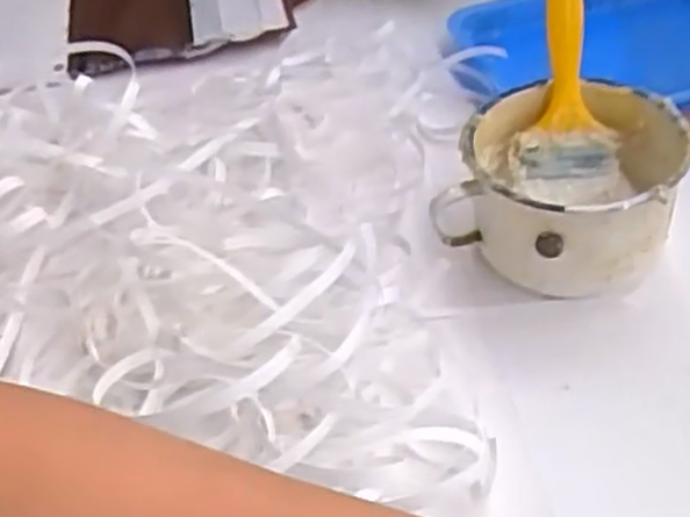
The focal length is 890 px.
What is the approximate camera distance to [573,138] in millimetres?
622

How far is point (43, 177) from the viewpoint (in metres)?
0.74

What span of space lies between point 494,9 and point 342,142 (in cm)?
21.8

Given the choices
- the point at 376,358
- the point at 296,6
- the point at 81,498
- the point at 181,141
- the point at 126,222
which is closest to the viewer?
the point at 81,498

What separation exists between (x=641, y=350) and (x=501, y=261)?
0.11 meters

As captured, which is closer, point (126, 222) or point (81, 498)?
point (81, 498)

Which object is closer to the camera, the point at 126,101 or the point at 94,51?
the point at 126,101

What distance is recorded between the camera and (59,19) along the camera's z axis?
3.465 feet

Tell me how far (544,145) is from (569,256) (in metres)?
0.09

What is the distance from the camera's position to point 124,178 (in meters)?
0.68

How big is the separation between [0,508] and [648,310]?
17.19 inches

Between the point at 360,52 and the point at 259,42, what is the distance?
131mm

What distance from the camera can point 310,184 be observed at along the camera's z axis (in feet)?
2.24

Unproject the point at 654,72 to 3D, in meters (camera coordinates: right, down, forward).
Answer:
(0.277, -0.167, 0.786)

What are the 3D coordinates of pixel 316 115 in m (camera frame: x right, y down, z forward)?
(-0.023, -0.120, 0.766)

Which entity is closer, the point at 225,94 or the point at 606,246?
the point at 606,246

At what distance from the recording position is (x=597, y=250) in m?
0.56

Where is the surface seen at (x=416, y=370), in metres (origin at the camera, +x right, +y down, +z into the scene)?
(0.043, 0.067, 0.529)

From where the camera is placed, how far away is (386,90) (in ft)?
2.60

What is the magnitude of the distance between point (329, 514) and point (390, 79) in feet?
1.89

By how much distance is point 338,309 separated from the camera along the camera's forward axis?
55.8cm

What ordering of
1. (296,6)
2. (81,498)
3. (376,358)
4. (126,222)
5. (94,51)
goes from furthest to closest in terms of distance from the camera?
(296,6) → (94,51) → (126,222) → (376,358) → (81,498)

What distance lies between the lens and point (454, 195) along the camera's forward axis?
0.58 m
